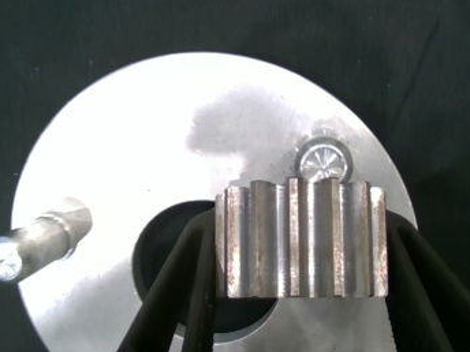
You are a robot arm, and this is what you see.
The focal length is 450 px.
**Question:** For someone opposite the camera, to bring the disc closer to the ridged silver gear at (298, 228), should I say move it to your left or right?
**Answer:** left

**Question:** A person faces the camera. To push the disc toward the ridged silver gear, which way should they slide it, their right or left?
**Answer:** left

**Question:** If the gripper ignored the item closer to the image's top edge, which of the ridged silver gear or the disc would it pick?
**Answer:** the ridged silver gear

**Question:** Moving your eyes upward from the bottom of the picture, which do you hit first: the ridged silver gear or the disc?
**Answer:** the ridged silver gear

